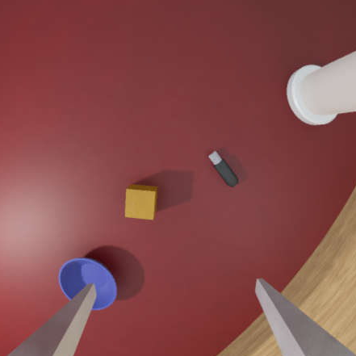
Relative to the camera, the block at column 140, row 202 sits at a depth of 12 inches.
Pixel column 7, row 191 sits 14 inches from the camera.
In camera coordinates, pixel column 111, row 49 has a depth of 13 inches.
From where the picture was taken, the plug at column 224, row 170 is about 13 inches away.
